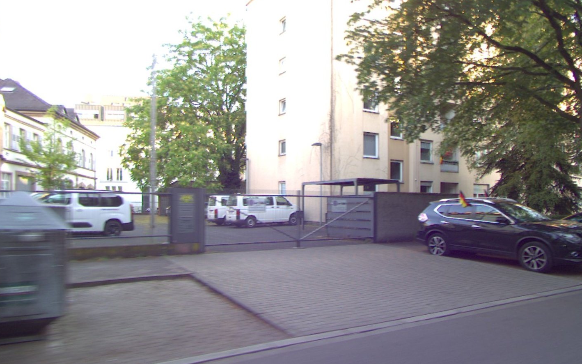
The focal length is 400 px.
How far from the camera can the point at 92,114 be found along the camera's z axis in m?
66.9

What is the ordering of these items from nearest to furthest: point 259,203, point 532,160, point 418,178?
point 259,203, point 532,160, point 418,178

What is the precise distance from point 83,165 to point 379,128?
3567 centimetres

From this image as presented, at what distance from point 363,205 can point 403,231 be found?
2121mm

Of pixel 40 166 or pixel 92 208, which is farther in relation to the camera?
pixel 40 166

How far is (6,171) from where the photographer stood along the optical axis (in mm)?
30378

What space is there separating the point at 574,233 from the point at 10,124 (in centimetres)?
3568

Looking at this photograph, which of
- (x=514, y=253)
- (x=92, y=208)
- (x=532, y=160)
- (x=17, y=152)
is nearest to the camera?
(x=514, y=253)

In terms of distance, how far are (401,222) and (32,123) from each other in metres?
33.2

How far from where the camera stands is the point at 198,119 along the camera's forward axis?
3528 centimetres

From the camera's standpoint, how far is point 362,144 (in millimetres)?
25830

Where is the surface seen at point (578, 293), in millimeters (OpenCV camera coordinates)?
(5042, 1885, 7271)

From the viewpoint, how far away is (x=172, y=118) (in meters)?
36.0

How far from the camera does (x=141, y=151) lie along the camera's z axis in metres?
34.3

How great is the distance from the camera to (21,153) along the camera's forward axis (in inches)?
1273

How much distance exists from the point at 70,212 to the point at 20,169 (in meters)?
22.4

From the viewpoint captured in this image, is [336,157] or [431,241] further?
[336,157]

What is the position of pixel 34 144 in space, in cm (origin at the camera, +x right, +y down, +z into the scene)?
(-1937, -270, 2980)

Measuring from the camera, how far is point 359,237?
15.1 metres

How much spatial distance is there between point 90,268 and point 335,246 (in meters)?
7.03

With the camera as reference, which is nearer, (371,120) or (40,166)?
(371,120)

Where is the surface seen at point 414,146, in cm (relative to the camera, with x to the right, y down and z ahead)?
(836, -231, 2798)

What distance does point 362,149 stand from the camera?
25.9 meters
